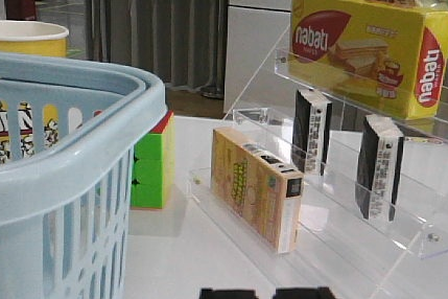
What width must the gripper clear to close on the yellow nabati box near (378,54), in m?
Around 0.091 meters

How far does the basket near (25,234) lie from the point of view of this shot, in m?
Around 0.213 meters

